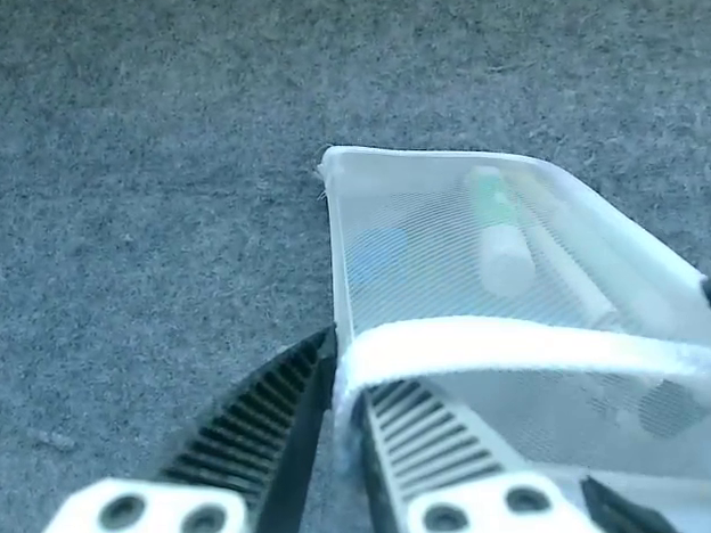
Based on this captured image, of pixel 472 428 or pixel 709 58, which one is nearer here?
pixel 472 428

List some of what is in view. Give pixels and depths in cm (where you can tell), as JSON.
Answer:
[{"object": "white rim band", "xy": [501, 339]}, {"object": "glue stick", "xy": [499, 236], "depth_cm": 25.5}]

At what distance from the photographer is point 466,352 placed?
0.357 feet

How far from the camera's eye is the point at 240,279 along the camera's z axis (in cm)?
29.5

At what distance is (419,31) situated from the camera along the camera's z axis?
0.979 ft

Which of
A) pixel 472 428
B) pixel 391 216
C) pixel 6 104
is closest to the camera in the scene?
pixel 472 428

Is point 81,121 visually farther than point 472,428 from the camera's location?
Yes

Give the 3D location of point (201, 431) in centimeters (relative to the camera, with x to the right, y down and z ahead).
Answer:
(-2.8, 3.0, 9.5)

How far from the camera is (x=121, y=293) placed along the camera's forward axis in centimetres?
30.2

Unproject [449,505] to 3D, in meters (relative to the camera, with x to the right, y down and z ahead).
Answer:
(0.013, 0.034, 0.074)

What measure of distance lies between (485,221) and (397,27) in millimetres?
129

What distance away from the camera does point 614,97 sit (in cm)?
28.2

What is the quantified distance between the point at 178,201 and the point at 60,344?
109 millimetres

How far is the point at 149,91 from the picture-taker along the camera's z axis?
12.35 inches

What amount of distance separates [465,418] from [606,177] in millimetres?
229

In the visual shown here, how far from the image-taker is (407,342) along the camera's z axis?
110 mm

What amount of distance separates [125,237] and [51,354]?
0.081 meters

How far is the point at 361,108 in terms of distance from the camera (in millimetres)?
298
